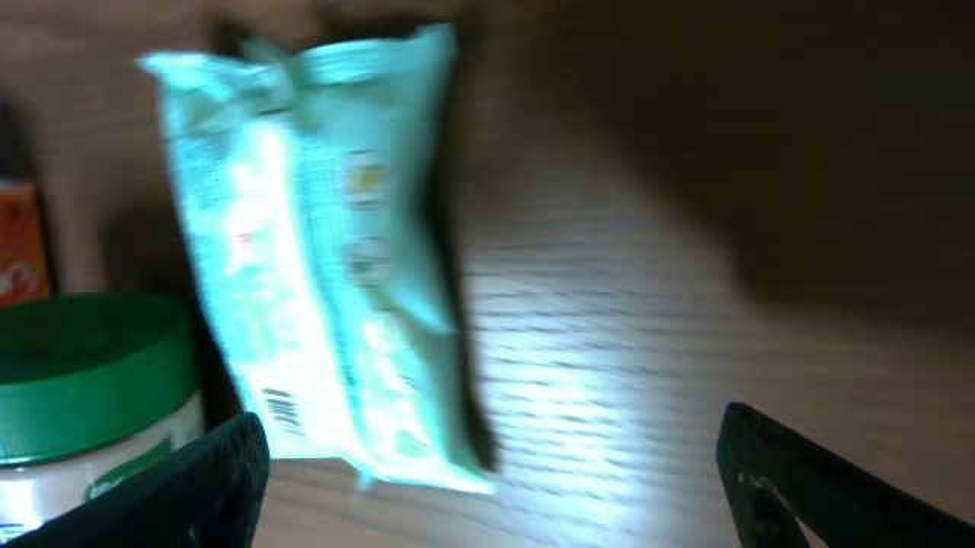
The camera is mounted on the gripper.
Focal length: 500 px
**Question:** State the lateral offset of the green packet seen at (299, 131) with respect to the gripper tips.
**Answer:** left by 4.2 centimetres

**Question:** Tell me whether the green-lidded jar seen at (99, 393) is left or right of the end effector.
**Answer:** left

**Question:** Please estimate how far the green-lidded jar seen at (99, 393) lies ahead of the gripper tips along its pointing axis.
**Answer:** 3.3 centimetres

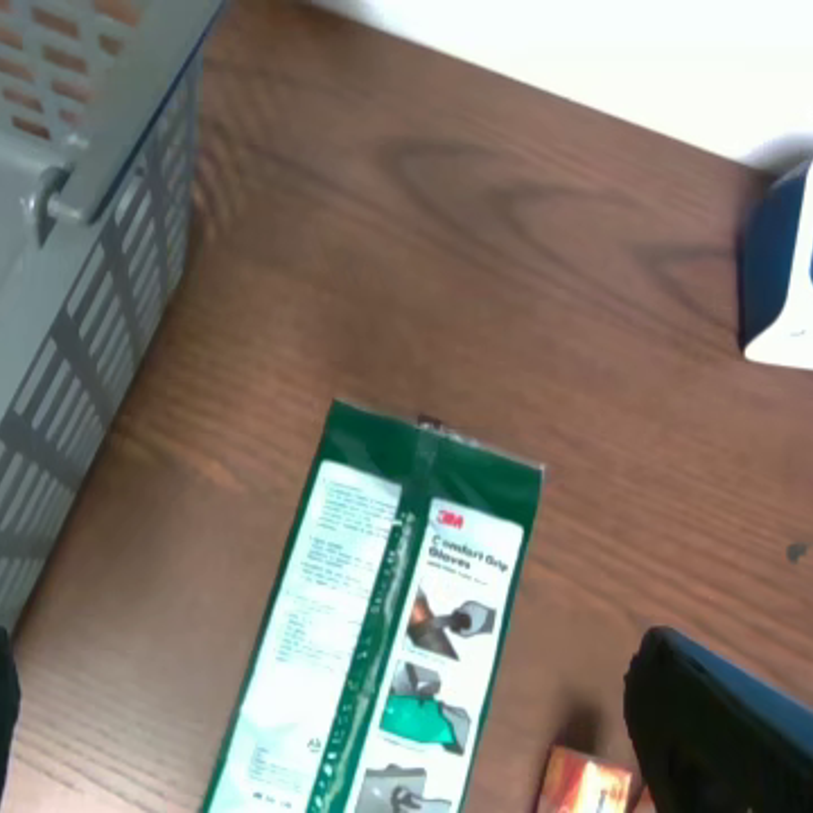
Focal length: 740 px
**Question:** State the lateral offset of the green packet seen at (360, 714) with respect to the gripper tips.
**Answer:** right by 2.4 centimetres

**Question:** Please estimate how far the green packet seen at (360, 714) lies ahead of the gripper tips along its pointing axis.
**Answer:** 21.7 centimetres

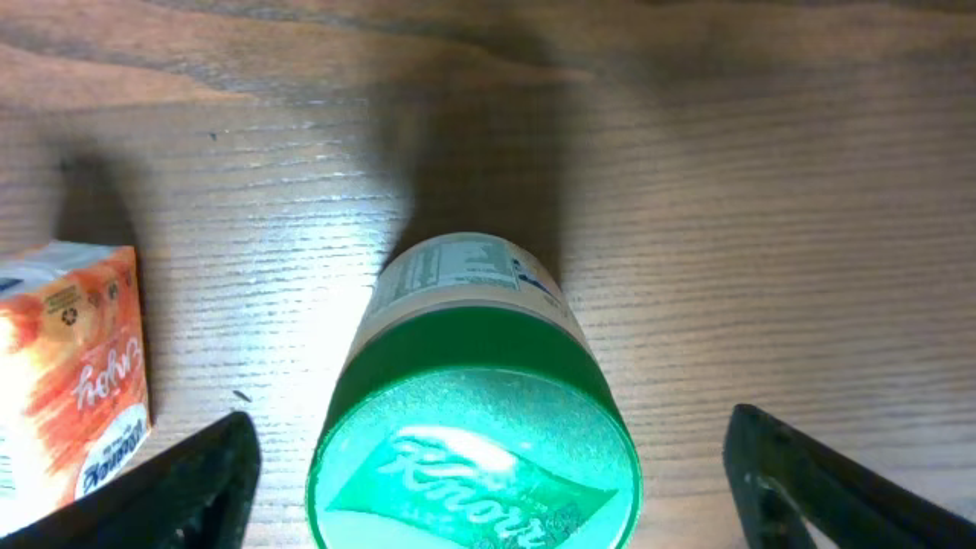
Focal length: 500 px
**Question:** State the lateral offset of the green ribbed lid seen at (476, 455) with respect to the gripper tips.
**Answer:** left by 0.1 centimetres

